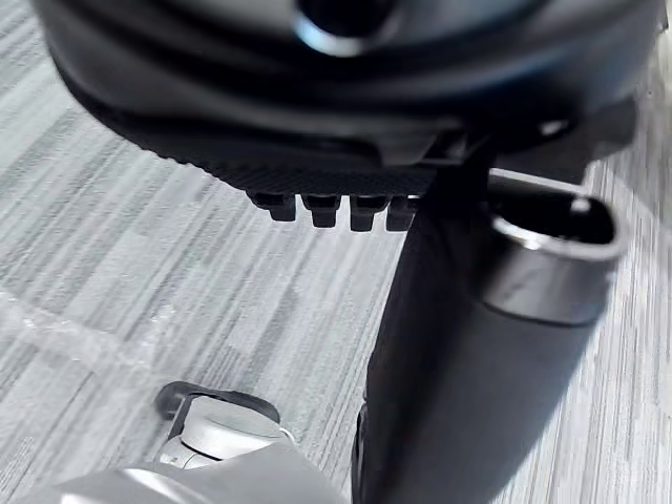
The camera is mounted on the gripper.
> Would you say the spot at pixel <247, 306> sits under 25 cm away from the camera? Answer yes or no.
no
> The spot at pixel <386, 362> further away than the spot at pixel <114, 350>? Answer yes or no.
no
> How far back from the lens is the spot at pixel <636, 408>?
around 102.8 cm
